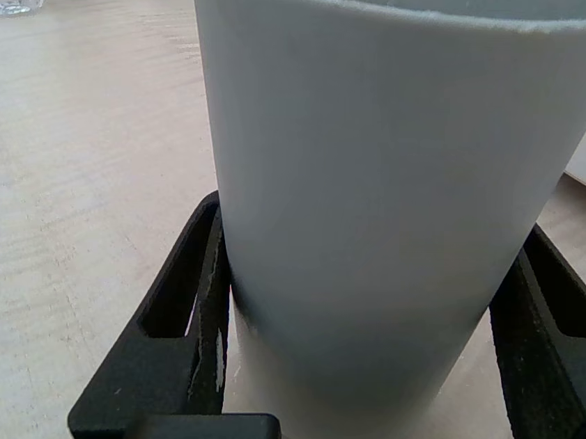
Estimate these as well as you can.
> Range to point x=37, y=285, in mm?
176
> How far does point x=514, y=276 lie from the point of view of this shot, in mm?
95
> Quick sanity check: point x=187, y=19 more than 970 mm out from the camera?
No.
